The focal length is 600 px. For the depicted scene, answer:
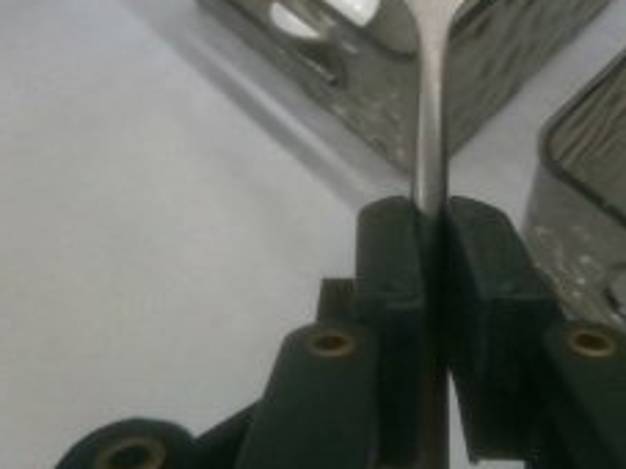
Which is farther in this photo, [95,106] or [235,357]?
[95,106]

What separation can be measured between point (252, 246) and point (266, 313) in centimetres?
2.7

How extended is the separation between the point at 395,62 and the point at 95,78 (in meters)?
0.172

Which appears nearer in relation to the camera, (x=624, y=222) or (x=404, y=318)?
(x=404, y=318)

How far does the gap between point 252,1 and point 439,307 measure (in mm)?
192

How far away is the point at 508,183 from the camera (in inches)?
8.82

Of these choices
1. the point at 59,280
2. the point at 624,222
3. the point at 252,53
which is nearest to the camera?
the point at 624,222

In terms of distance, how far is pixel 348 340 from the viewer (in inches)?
2.78

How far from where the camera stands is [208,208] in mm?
244

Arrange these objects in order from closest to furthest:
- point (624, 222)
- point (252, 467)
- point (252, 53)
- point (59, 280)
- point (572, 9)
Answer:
point (252, 467) → point (624, 222) → point (572, 9) → point (59, 280) → point (252, 53)

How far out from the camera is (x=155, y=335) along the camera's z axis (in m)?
0.228

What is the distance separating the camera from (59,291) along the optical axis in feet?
0.796

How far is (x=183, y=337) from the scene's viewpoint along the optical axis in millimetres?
225

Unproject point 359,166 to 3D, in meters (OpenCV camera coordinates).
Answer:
(0.019, -0.027, 0.239)

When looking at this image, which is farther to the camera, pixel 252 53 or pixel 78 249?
pixel 252 53

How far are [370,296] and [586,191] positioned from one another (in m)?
0.089

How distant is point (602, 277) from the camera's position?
16.1 centimetres

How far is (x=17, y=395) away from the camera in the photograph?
22.9cm

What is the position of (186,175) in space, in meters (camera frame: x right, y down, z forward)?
(-0.051, -0.025, 0.252)

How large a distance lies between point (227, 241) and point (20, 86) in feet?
0.440

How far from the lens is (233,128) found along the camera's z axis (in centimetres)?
25.7

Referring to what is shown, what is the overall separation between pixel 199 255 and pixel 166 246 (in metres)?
0.014

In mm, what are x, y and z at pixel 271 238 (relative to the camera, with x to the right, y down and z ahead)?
(-15, 1, 234)
